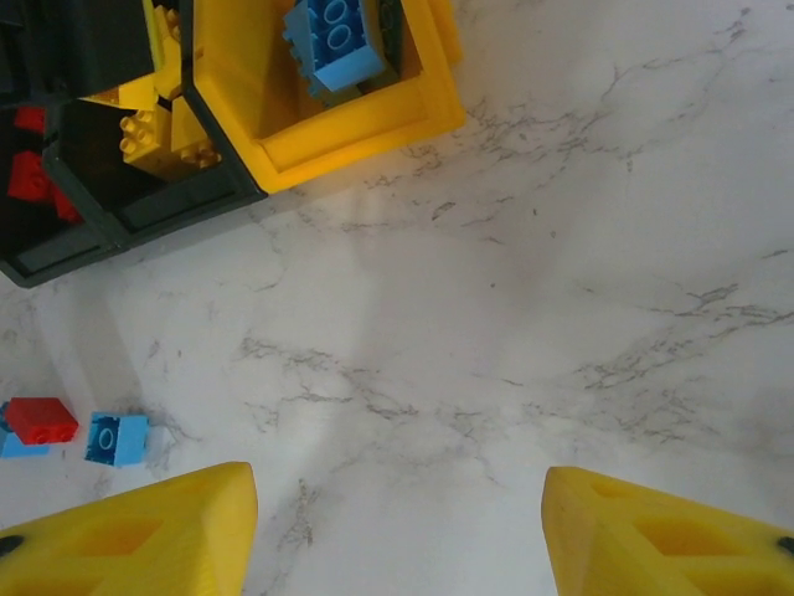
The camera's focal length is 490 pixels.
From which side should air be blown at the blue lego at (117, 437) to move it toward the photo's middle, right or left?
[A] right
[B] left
B
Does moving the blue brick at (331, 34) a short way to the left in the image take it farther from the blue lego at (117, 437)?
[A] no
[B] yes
A
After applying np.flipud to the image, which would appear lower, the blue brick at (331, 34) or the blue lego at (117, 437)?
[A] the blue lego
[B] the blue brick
B
